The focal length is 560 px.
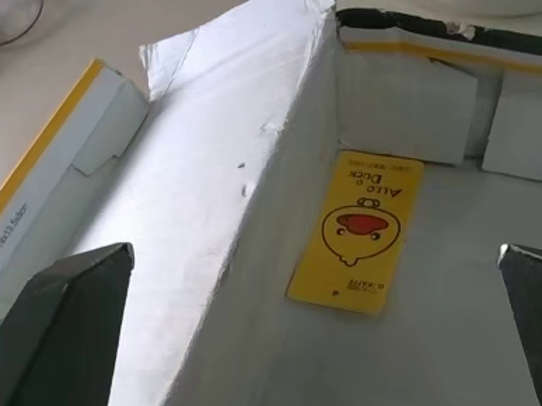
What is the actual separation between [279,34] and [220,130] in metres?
0.04

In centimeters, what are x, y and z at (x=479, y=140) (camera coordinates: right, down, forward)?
(8.8, -2.6, 23.5)

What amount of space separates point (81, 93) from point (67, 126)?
0.02 meters

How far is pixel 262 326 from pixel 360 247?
2.15 inches

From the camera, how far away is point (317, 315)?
20.6cm

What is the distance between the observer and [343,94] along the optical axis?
240 mm

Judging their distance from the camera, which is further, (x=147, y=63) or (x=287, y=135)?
(x=147, y=63)

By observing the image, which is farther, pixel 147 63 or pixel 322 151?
pixel 147 63

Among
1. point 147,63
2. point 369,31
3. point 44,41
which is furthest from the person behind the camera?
point 44,41

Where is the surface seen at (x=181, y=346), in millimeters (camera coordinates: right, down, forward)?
(-22, 36, 135)

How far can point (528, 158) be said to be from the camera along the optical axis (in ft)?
0.74

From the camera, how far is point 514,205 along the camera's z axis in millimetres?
223

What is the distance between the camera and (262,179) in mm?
174

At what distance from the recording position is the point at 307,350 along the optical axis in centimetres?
19.8

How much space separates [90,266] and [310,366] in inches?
5.12

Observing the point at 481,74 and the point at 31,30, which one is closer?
the point at 481,74

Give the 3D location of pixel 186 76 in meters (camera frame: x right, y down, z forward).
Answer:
(-0.040, -0.060, 0.266)

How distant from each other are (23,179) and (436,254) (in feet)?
0.57

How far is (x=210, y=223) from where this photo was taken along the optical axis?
174 millimetres

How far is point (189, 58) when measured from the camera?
271 millimetres

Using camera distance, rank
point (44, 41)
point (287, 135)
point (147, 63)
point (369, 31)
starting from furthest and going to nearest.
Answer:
point (44, 41) > point (147, 63) > point (369, 31) > point (287, 135)

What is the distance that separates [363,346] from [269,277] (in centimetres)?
4.2

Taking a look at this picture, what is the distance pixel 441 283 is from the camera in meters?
0.21
